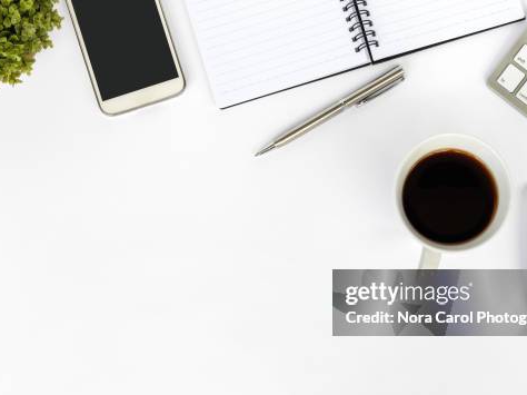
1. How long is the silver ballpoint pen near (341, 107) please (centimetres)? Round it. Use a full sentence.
Taking its longest dimension, the silver ballpoint pen near (341, 107) measures about 14 centimetres.
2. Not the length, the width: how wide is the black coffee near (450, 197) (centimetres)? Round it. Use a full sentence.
The width of the black coffee near (450, 197) is 8 centimetres.
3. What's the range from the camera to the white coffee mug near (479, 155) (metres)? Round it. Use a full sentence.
Measured from the camera, the white coffee mug near (479, 155) is 0.76 metres away.
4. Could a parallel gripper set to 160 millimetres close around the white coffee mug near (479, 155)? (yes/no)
Yes.
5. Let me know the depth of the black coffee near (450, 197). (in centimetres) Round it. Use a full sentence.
The estimated depth of the black coffee near (450, 197) from the camera is 78 centimetres.
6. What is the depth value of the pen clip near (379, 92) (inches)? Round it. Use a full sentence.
The depth of the pen clip near (379, 92) is 32 inches.
